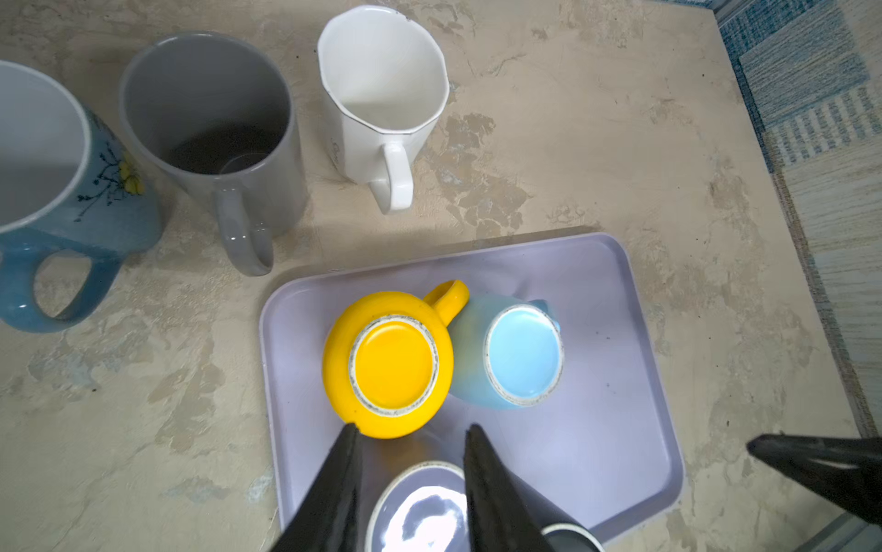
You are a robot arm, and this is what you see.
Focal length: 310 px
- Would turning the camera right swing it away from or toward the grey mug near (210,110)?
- away from
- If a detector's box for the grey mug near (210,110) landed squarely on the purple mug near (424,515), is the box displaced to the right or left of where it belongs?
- right
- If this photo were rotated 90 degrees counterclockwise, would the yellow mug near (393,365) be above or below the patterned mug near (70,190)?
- above
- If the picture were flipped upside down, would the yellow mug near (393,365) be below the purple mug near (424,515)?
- yes
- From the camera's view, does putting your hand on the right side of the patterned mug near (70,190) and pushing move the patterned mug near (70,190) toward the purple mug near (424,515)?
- no
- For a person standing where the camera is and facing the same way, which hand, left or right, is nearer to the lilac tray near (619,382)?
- right
